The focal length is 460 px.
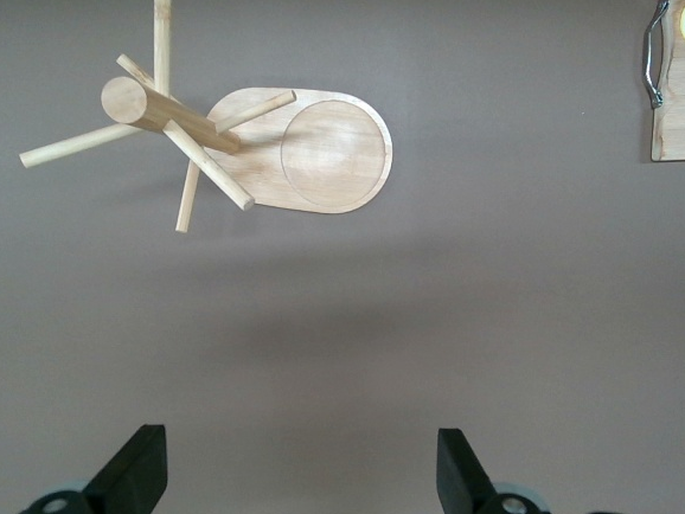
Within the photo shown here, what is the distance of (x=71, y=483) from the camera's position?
1.910ft

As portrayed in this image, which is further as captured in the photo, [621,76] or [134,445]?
[621,76]

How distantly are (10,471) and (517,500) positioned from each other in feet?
2.31

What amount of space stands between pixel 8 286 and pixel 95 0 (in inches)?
13.58

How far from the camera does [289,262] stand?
1.808 ft

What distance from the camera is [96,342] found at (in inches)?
21.90

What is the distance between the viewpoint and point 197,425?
57.9 centimetres

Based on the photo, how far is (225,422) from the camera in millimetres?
580

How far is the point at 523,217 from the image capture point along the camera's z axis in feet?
1.82

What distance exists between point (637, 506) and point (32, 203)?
0.87 metres

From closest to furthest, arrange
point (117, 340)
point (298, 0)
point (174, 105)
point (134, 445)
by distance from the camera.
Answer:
point (134, 445)
point (174, 105)
point (298, 0)
point (117, 340)

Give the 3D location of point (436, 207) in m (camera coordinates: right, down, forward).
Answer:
(0.111, -0.058, 0.548)

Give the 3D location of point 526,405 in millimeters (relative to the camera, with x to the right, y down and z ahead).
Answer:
(239, 193, 595)

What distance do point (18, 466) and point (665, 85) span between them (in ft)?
2.99

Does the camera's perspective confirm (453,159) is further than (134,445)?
Yes

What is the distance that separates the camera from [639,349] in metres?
0.59

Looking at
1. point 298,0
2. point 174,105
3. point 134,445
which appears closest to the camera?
point 134,445

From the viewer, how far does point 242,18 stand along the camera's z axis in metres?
0.51

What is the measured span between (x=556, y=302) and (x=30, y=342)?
2.143 ft

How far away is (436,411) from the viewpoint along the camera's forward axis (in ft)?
1.94

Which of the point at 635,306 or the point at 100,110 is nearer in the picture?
the point at 100,110

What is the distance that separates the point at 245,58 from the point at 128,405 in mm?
445

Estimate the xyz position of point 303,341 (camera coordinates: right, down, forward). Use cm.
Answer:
(-4.8, 10.5, 56.8)
